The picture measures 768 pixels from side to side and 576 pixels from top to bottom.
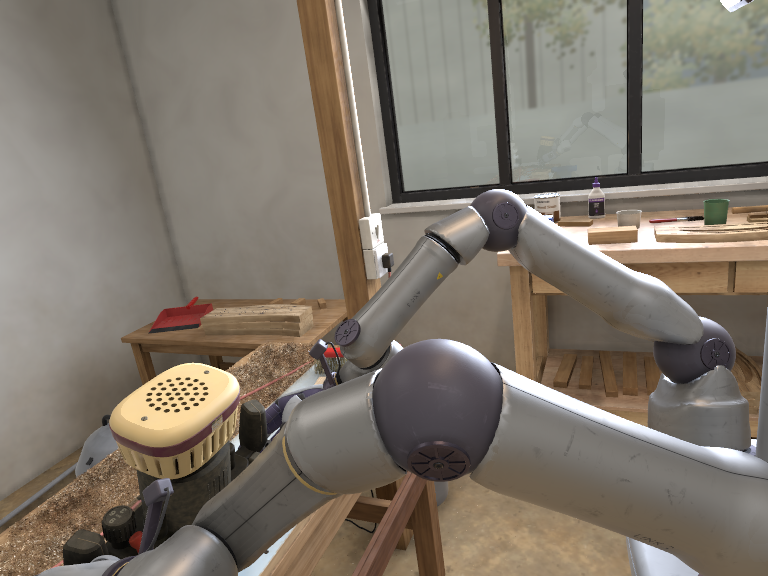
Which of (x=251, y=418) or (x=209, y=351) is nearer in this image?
(x=251, y=418)

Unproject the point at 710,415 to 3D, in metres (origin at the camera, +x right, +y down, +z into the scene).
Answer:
(0.473, 0.185, 0.776)

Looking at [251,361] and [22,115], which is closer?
[251,361]

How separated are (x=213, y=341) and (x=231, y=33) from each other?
1.61 meters

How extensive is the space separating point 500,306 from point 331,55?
165.0 centimetres

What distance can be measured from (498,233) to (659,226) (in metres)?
1.53

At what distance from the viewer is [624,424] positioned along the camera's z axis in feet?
1.28

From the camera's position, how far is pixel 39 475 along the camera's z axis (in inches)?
101.32

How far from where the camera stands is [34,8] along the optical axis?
8.428 ft

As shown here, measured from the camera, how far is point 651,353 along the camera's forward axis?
241.6cm

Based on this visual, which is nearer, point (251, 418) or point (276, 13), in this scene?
point (251, 418)

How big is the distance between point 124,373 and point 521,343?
7.312ft

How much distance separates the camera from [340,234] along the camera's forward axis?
152.2cm

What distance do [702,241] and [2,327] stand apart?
286.8 centimetres

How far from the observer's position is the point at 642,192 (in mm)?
2246

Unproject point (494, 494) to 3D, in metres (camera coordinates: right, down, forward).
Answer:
(0.418, 0.782, 2.029)

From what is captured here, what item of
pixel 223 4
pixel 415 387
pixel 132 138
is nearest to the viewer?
pixel 415 387

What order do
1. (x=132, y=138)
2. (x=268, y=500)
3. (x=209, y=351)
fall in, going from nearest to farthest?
(x=268, y=500), (x=209, y=351), (x=132, y=138)

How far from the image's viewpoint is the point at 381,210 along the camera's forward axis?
2714 millimetres

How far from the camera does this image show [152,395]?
0.65 meters

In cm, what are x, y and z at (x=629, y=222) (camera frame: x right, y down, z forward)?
(92.6, -24.7, 202.2)

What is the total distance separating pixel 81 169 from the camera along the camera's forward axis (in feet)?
9.16

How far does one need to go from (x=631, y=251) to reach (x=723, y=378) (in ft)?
3.56
